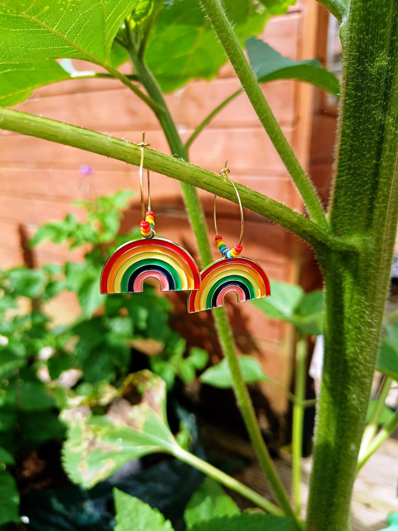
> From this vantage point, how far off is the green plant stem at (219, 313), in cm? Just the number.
21.2
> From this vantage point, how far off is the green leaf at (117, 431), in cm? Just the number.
28.9
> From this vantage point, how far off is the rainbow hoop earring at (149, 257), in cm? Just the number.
14.7
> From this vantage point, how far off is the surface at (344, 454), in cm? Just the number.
16.0
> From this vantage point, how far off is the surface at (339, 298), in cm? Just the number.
14.9
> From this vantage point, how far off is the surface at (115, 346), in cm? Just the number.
39.1
